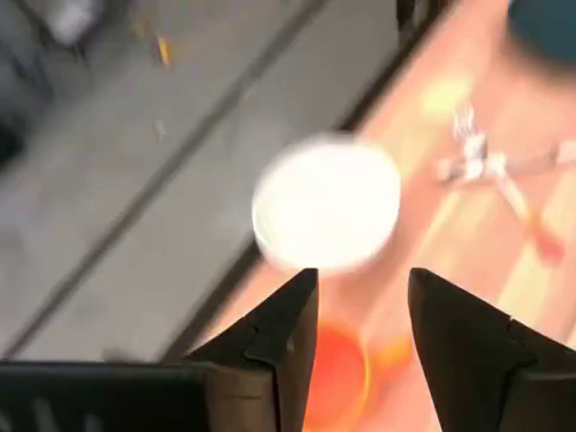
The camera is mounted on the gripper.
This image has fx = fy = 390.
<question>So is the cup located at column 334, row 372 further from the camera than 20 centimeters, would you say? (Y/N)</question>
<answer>Y</answer>
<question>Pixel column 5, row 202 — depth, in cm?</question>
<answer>231.0 centimeters from the camera.</answer>
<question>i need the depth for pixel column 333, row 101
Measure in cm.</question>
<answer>184.3 centimeters, roughly.</answer>
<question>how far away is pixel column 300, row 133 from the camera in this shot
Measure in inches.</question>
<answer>Approximately 71.2 inches.</answer>
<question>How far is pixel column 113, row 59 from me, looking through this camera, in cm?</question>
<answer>It's 273.3 centimeters away.</answer>
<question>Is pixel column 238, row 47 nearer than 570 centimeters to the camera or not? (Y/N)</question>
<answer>Y</answer>
